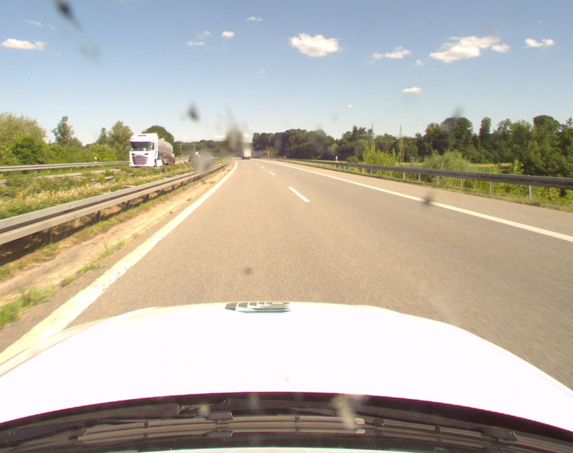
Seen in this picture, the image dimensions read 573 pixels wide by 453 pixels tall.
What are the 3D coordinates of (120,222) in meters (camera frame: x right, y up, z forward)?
(-3.84, 0.08, 8.84)

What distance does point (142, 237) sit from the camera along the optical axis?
7376 mm

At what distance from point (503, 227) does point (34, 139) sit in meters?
39.5

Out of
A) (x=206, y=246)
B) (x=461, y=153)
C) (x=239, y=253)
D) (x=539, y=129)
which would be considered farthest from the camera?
(x=539, y=129)

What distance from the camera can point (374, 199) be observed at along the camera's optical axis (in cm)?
1306

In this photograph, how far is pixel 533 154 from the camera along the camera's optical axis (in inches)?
1671

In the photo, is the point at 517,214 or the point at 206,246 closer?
the point at 206,246

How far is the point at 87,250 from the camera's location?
665 cm

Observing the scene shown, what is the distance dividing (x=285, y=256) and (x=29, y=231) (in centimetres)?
358

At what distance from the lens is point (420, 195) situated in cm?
1422

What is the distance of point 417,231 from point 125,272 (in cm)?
529

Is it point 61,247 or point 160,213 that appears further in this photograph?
point 160,213

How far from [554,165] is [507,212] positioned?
3687 cm

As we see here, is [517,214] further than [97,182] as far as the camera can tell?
Yes

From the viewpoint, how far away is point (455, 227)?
829cm

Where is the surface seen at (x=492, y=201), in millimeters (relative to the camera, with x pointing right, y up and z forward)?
(6012, 807, 12296)

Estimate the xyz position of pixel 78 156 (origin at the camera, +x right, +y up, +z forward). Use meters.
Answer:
(-23.68, 7.66, 41.99)

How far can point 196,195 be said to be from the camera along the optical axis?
15.0 metres

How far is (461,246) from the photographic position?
6661 millimetres

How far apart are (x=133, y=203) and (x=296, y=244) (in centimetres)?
634

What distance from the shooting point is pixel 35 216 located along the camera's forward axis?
5156 millimetres

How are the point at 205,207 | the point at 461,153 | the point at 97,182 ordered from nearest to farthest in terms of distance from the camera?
1. the point at 97,182
2. the point at 205,207
3. the point at 461,153

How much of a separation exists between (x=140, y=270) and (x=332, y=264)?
2609mm
